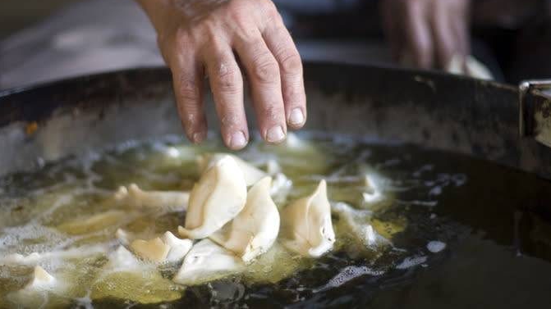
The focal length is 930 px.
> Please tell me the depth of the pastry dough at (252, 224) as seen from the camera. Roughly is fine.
The pastry dough at (252, 224) sits about 72 centimetres away.
